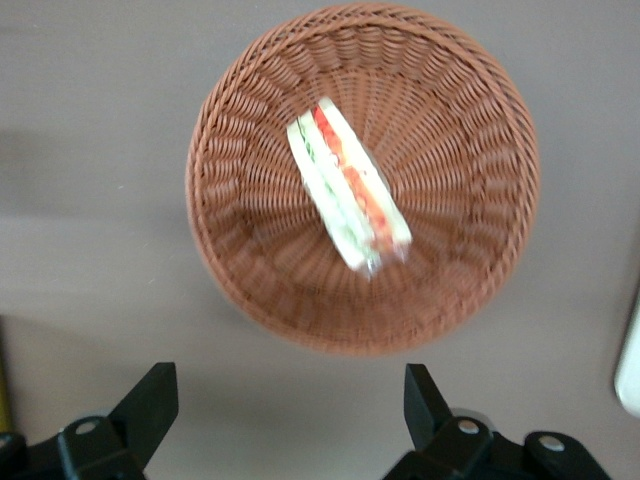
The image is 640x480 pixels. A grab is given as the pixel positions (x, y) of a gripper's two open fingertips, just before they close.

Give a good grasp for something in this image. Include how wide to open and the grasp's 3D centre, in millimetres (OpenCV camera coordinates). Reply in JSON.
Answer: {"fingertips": [[312, 243], [407, 177]], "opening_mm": 83, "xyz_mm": [26, -24, 280]}

